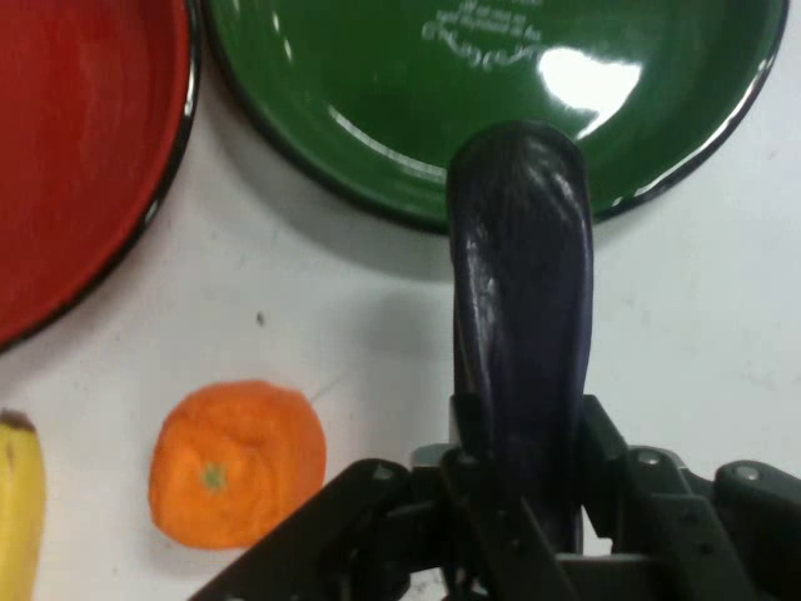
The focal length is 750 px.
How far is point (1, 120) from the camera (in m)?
0.305
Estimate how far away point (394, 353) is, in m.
0.297
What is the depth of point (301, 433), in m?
0.258
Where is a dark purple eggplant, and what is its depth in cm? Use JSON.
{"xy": [520, 288], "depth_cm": 16.7}
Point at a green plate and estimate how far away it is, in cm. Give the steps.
Position in the image: (377, 89)
Endpoints: (249, 116), (744, 116)
Size in the image = 744 - 249 = 495 px
Physical size ≈ 18.1 cm
Depth = focal length * physical size / size in the image = 750 * 18.1 / 495 = 27.4 cm
